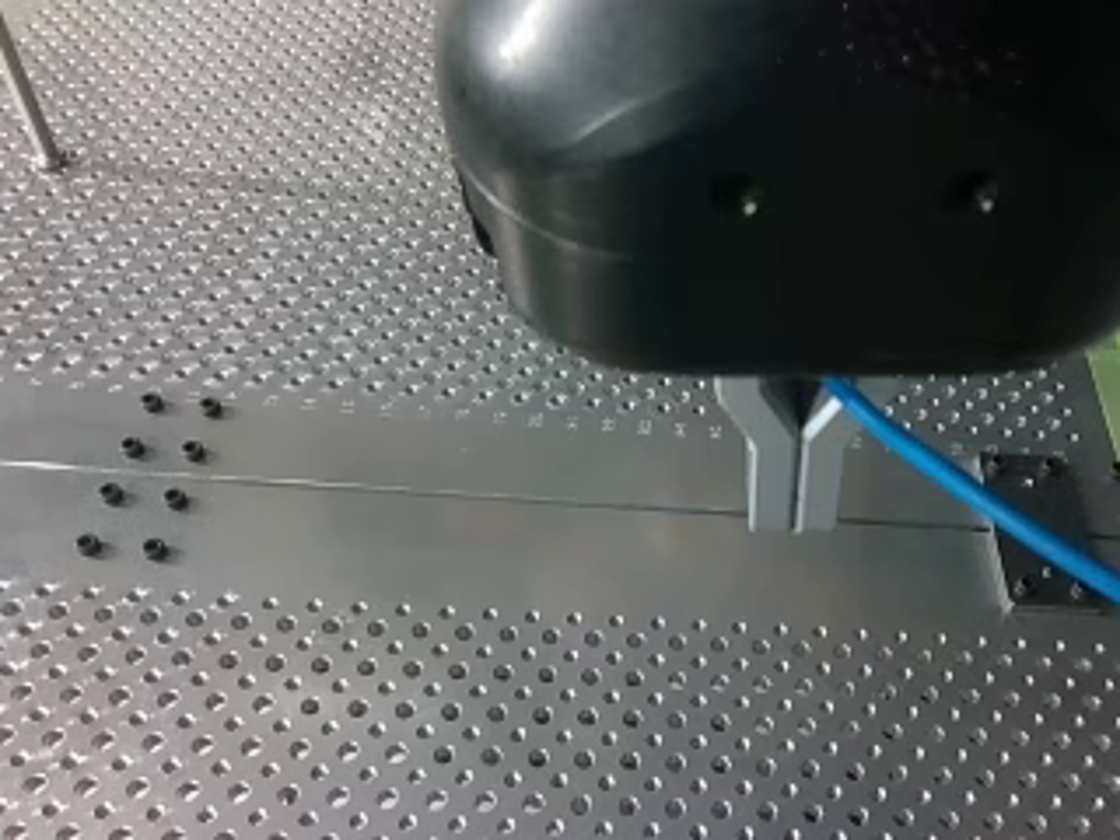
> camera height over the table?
Roughly 44.6 cm.
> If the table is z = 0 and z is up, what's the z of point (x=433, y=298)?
Roughly 0.0 cm.
